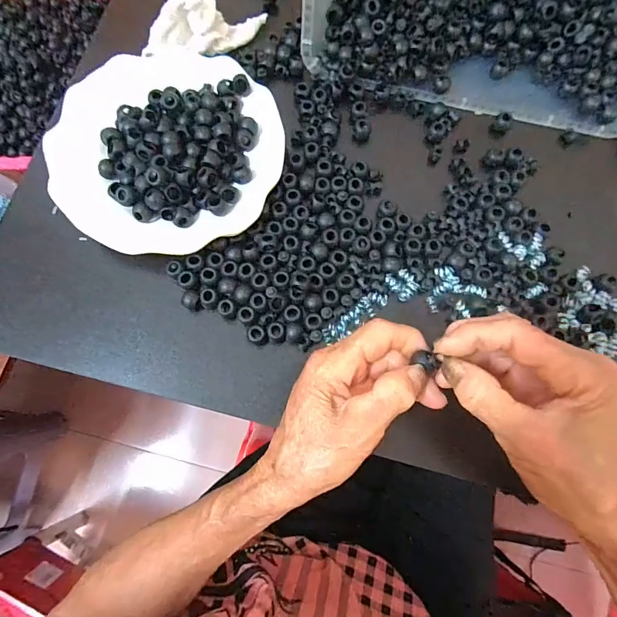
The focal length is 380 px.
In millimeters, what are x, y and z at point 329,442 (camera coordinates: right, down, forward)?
(12, 73, 209)

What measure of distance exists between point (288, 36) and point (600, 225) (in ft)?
1.124

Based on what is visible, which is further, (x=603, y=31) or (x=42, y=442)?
(x=42, y=442)

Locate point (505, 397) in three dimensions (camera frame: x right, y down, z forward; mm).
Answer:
(101, 46, 198)

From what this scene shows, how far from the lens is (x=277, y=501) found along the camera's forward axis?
221mm

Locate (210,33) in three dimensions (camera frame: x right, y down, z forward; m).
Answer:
(-0.086, -0.240, 0.335)

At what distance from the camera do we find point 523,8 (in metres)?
0.335

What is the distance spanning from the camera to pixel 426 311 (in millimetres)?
301

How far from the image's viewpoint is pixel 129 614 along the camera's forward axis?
0.840 ft

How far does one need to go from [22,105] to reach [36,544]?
79.8 cm

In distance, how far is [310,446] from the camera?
21.2cm

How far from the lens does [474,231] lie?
305mm

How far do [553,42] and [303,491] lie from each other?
41.8 cm

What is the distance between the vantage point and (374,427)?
208mm

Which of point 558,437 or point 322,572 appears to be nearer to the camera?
point 558,437

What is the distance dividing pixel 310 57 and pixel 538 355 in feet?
0.998

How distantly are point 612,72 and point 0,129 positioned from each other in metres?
0.635

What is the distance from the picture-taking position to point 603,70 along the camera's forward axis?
1.092 ft

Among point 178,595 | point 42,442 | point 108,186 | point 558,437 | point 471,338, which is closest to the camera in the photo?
point 558,437

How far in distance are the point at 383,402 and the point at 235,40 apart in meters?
0.346

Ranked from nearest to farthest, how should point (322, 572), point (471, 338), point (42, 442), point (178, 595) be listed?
point (471, 338), point (178, 595), point (322, 572), point (42, 442)

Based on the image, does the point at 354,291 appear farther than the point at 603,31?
No

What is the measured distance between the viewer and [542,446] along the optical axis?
0.184m
